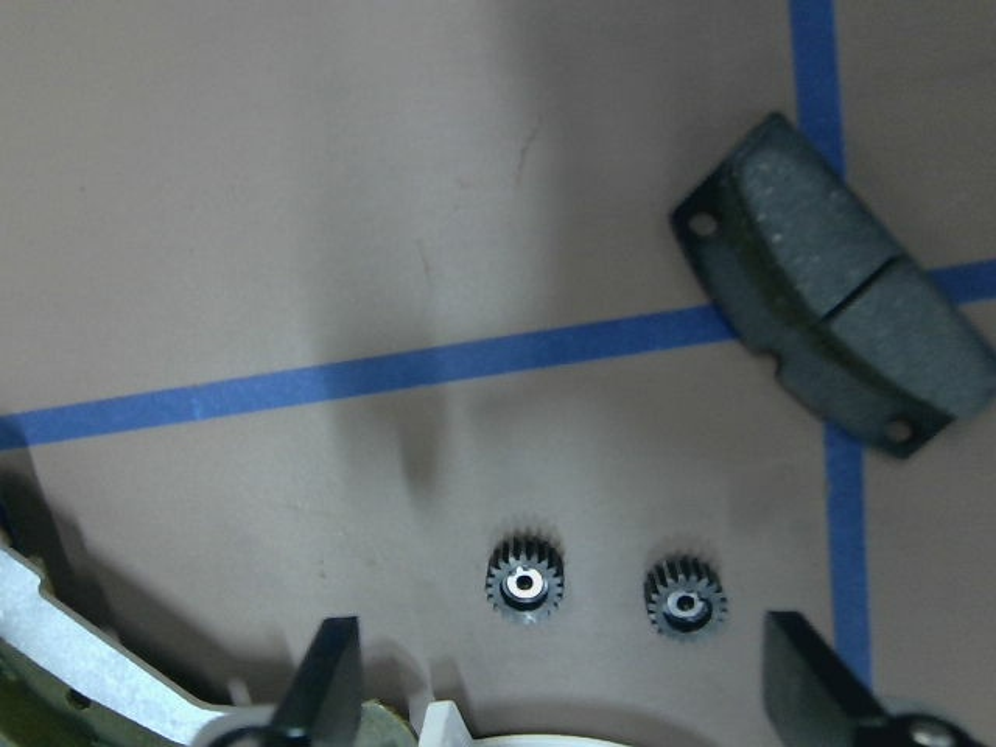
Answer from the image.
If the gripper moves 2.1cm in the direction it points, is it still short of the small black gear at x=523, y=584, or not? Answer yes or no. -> yes
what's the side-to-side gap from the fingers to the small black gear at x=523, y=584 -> left by 0.7cm
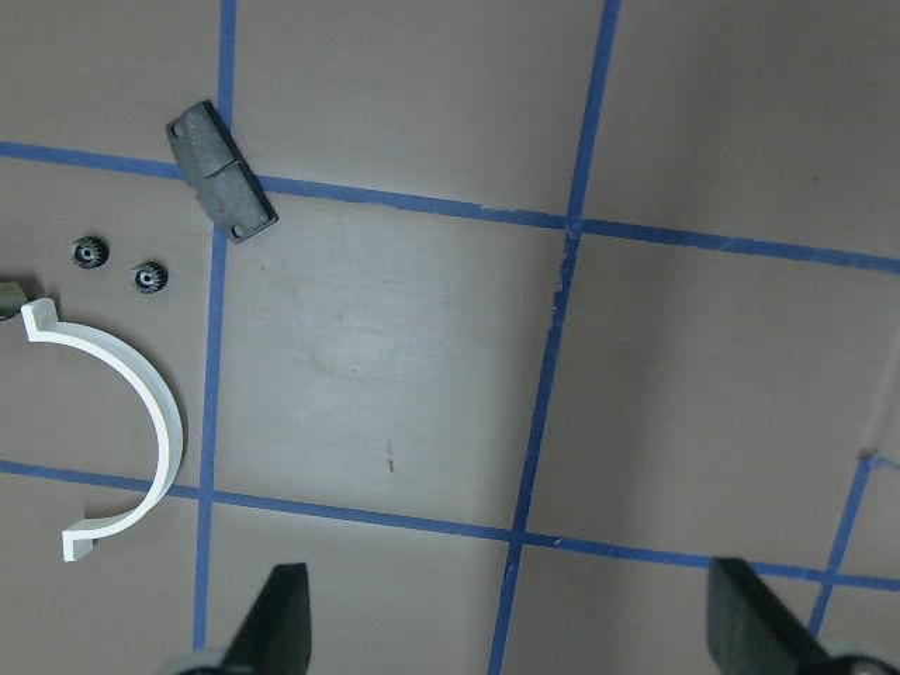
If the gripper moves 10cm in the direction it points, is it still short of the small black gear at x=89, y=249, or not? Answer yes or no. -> yes
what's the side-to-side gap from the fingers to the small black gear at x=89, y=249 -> left by 26.6cm
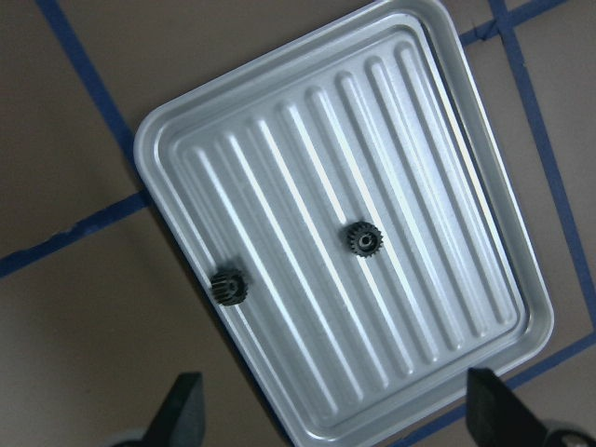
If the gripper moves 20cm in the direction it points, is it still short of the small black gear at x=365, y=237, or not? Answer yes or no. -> no
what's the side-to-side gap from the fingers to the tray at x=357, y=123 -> right by 2.3cm
